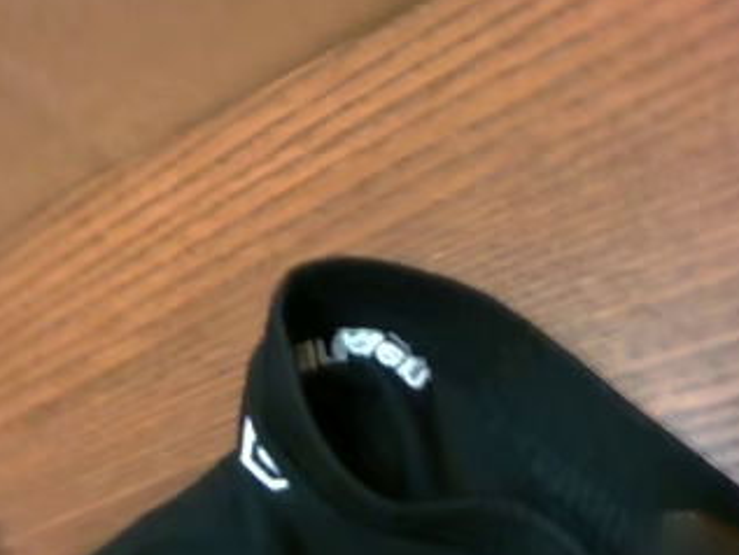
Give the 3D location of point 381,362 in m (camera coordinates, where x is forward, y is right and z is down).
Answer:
(0.168, 0.002, 0.019)

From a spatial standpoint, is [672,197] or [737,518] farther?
[672,197]

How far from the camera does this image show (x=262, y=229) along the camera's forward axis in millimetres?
214

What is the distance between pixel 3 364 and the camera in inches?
9.16

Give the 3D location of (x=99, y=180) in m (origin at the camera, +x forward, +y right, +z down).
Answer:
(0.245, -0.090, -0.032)

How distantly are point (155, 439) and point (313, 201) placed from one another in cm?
7.8

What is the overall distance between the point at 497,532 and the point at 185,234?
0.420ft

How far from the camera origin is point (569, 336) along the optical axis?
16.8 centimetres

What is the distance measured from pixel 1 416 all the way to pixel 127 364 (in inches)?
1.88

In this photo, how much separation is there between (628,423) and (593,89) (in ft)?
0.284

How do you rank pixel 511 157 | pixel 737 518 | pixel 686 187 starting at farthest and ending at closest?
pixel 511 157 → pixel 686 187 → pixel 737 518

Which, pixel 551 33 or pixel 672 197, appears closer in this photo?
pixel 672 197

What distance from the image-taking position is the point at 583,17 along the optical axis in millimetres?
202

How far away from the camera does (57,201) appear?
24.8 cm

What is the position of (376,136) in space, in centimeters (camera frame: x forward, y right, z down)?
(21.2, 0.2, -3.9)

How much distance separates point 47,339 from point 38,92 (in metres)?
0.075

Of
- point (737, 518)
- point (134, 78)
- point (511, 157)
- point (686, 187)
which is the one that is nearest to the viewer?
point (737, 518)

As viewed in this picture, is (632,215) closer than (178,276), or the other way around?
(632,215)

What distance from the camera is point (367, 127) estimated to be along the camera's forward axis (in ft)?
0.705

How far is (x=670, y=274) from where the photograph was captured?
6.52 inches

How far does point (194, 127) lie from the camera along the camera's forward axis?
238 mm

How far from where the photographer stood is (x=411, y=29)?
0.732 ft

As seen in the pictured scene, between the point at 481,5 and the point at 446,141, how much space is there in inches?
1.77
